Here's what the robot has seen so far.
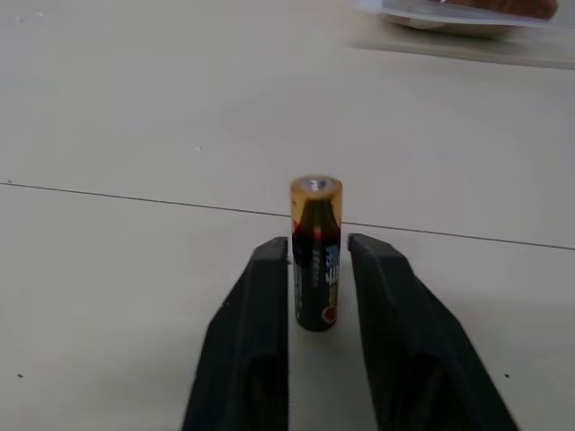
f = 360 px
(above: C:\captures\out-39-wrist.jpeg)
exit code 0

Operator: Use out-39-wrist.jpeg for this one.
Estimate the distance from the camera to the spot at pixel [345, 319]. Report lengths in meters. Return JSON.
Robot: {"answer_m": 0.107}
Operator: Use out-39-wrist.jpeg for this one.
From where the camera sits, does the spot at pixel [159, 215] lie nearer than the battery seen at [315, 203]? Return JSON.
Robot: {"answer": false}
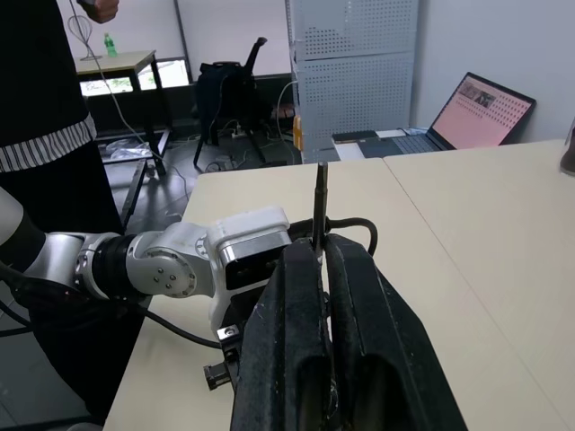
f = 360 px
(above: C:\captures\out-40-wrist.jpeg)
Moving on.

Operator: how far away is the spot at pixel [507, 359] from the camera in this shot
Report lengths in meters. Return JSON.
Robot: {"answer_m": 0.335}
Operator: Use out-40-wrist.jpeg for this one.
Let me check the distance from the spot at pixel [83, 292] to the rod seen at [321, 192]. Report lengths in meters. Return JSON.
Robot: {"answer_m": 0.314}
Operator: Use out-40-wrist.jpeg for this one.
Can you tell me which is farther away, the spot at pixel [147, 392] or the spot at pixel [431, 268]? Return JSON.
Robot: {"answer": "spot at pixel [431, 268]"}
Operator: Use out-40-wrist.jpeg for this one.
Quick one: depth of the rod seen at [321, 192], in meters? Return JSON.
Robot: {"answer_m": 0.104}
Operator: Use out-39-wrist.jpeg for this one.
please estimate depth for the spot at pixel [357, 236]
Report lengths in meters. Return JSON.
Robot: {"answer_m": 0.094}
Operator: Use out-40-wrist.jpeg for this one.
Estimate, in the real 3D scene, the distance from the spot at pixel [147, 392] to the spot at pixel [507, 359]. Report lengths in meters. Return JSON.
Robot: {"answer_m": 0.347}
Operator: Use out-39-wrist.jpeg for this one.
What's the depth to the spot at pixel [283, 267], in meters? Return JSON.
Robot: {"answer_m": 0.077}
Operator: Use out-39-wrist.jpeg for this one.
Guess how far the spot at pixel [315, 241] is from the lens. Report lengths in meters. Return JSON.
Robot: {"answer_m": 0.086}
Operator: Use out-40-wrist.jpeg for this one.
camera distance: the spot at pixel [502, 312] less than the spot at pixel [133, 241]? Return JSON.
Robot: {"answer": false}
